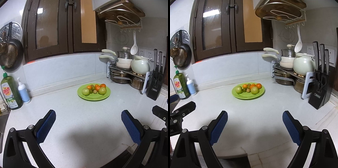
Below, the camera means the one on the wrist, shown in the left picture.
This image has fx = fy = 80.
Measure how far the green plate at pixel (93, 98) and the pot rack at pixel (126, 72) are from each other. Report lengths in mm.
Roughly 339 millimetres

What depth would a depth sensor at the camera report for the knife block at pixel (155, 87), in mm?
Roughly 370 millimetres

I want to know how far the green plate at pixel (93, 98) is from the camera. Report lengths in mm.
Roughly 465 millimetres

